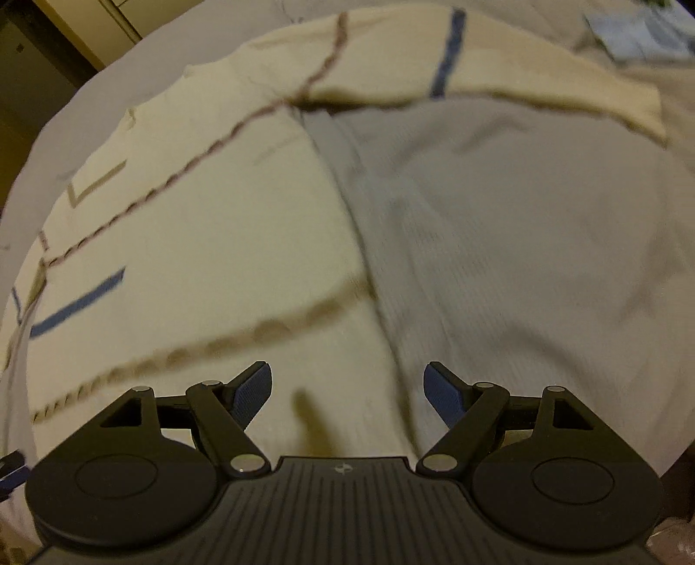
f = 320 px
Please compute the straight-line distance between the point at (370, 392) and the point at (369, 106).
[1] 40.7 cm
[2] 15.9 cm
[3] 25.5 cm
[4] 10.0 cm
3
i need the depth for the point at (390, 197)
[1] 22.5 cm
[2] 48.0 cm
1
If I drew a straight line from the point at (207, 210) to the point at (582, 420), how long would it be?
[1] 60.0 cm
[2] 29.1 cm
2
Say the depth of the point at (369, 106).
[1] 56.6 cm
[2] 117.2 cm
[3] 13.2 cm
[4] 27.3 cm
4
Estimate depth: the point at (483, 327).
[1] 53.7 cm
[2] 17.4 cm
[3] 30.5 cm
2
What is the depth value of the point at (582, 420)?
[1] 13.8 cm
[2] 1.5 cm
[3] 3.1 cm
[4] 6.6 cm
4
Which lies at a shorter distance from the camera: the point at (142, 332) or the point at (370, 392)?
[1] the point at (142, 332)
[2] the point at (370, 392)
2
